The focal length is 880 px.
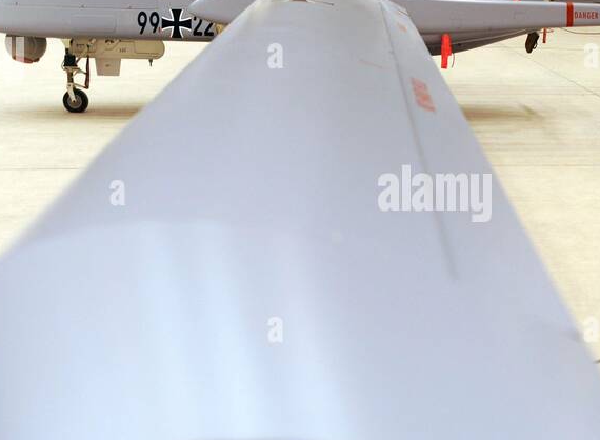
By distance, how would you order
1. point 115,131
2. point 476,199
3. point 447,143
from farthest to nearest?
1. point 115,131
2. point 447,143
3. point 476,199

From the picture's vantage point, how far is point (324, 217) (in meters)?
1.03

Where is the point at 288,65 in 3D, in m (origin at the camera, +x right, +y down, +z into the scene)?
(-0.02, -0.31, 1.82)

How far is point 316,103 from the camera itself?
151 cm

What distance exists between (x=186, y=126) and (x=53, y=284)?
1.61 feet

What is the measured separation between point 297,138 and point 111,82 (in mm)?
10645

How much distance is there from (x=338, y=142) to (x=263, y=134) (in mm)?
110

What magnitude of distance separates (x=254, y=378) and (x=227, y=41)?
4.93 ft

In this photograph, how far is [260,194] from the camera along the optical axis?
3.51ft

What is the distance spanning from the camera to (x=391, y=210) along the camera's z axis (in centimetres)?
110

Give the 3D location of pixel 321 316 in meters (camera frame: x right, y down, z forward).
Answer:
(0.02, 0.09, 0.85)

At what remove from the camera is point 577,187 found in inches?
252

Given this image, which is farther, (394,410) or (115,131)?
(115,131)

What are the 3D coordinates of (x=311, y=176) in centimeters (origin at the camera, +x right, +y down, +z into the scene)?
(2, -6, 115)

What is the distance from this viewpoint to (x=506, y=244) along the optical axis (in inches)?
45.2

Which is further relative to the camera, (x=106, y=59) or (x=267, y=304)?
(x=106, y=59)

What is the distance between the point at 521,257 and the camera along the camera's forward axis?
3.70 feet

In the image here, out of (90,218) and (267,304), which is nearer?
(267,304)

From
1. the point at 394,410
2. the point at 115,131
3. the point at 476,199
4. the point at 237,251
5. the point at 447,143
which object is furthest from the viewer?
the point at 115,131

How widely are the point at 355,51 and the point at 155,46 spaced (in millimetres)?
7461

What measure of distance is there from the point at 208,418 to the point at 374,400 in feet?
0.46

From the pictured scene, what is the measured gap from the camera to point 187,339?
0.83 m

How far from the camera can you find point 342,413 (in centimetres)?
74
